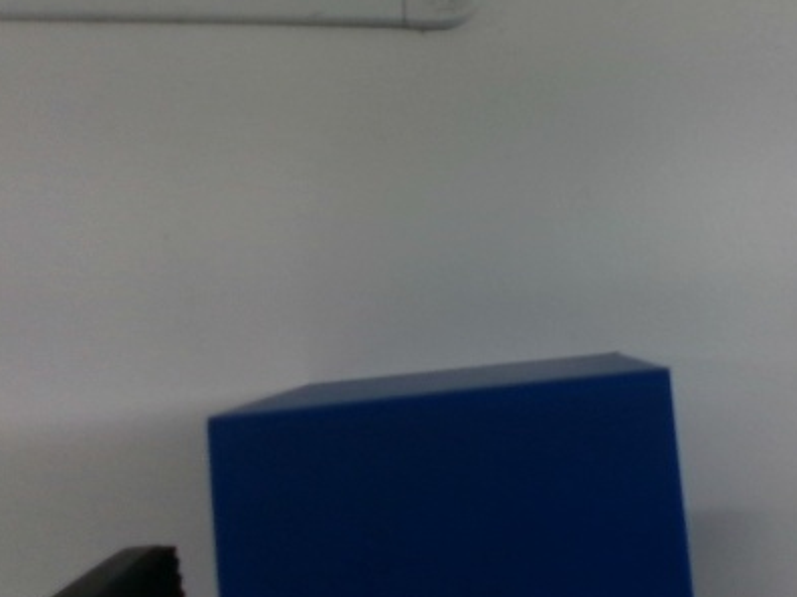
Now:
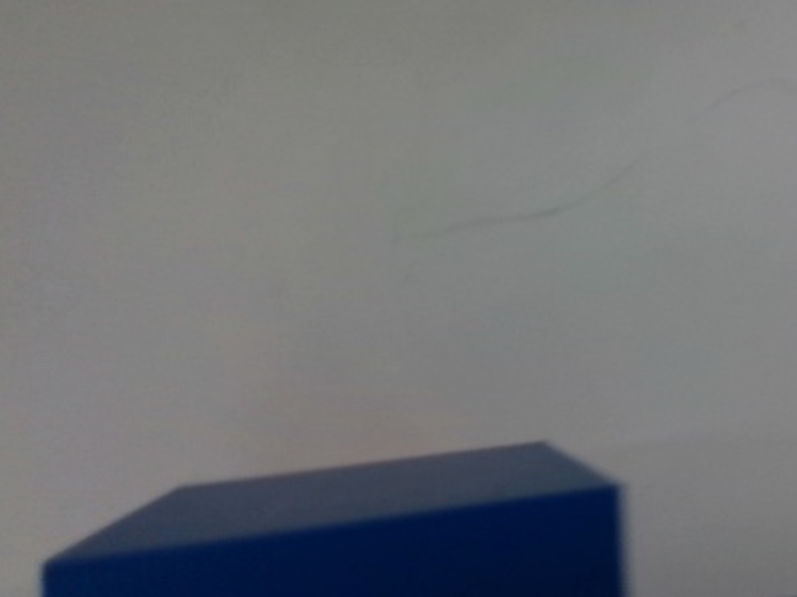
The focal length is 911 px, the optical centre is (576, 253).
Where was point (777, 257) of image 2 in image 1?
out of view
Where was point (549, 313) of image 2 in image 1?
out of view
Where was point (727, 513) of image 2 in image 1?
out of view
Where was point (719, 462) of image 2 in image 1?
out of view
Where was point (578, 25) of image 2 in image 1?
out of view
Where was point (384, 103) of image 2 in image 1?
out of view
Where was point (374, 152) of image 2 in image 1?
out of view
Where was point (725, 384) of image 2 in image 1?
out of view
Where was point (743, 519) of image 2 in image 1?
out of view
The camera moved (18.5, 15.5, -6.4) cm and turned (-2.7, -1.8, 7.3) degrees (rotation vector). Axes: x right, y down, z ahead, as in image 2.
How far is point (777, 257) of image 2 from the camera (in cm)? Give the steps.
Match in image 1: out of view, so can't triangulate
Depth by eye ~ 21.3 cm
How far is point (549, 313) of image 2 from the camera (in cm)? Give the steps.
Match in image 1: out of view, so can't triangulate
Depth by eye ~ 21.3 cm
